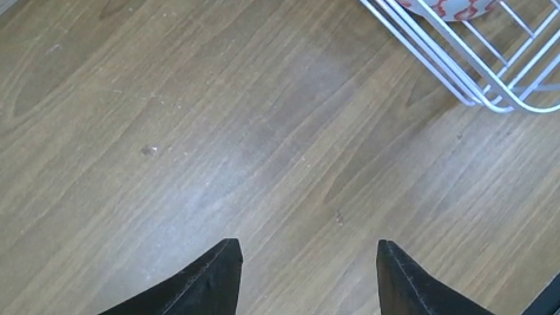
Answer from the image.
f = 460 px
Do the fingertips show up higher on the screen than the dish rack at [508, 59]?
No.

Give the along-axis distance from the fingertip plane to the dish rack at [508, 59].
234 mm.

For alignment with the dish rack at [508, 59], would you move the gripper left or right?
Right.

